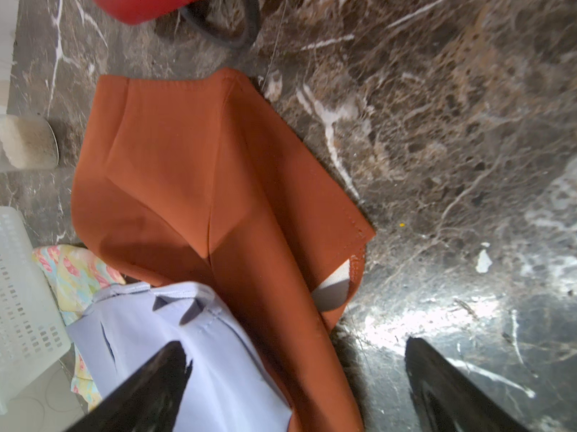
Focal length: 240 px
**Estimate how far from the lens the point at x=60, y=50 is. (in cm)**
about 27.7 cm

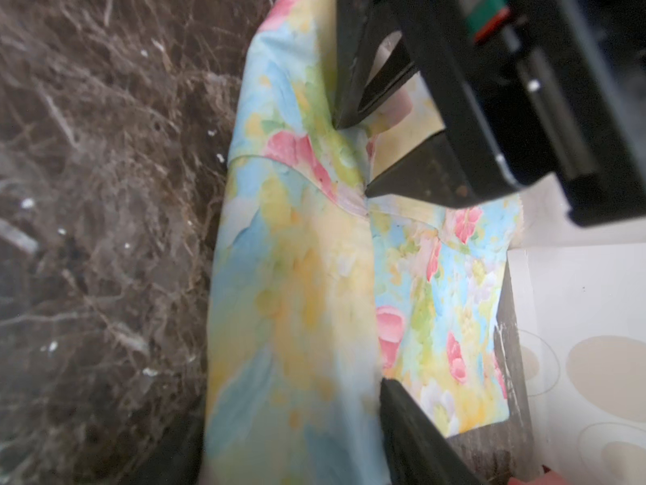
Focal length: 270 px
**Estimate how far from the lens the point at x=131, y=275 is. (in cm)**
about 8.0 cm

